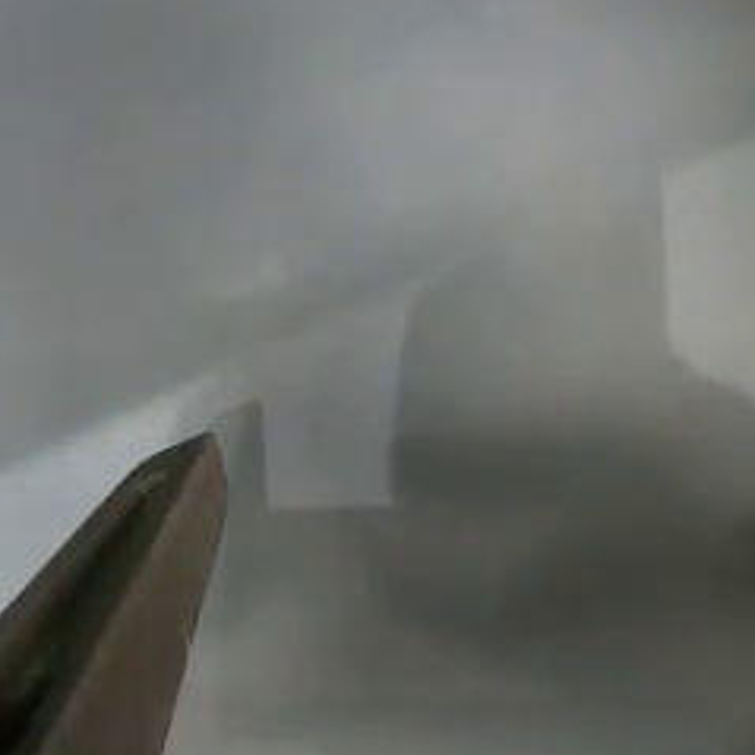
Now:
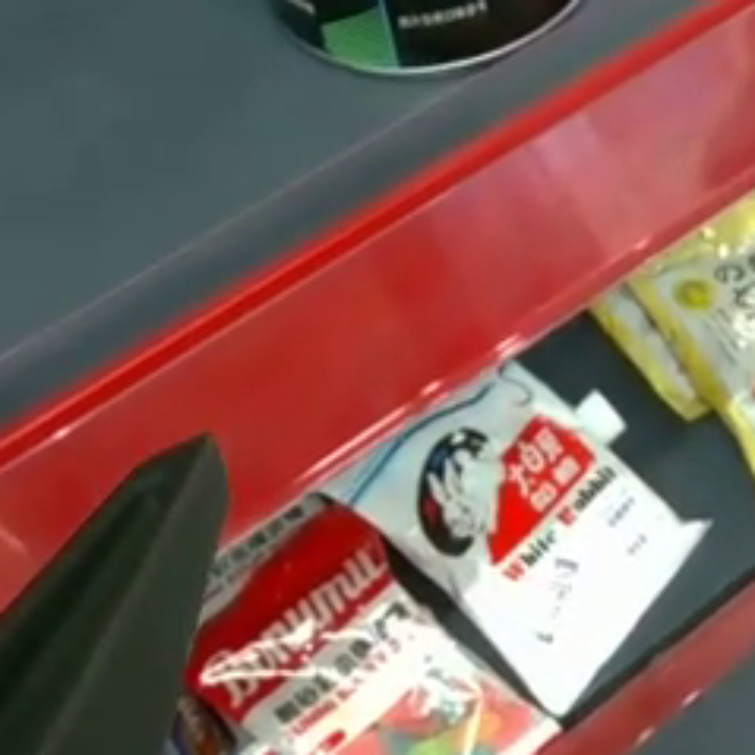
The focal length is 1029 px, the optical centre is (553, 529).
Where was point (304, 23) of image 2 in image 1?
out of view
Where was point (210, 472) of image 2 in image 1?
on the gripper
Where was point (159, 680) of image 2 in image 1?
on the gripper
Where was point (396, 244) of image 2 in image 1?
out of view
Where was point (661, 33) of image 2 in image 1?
out of view
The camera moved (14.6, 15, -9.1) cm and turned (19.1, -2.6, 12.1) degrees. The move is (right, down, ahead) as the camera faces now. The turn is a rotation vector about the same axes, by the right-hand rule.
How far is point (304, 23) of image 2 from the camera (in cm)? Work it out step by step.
In image 1: out of view, so can't triangulate
Estimated depth ≈ 18.8 cm
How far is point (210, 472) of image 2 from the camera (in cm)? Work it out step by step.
In image 1: it moves with the camera, so can't triangulate
Estimated depth ≈ 12.0 cm
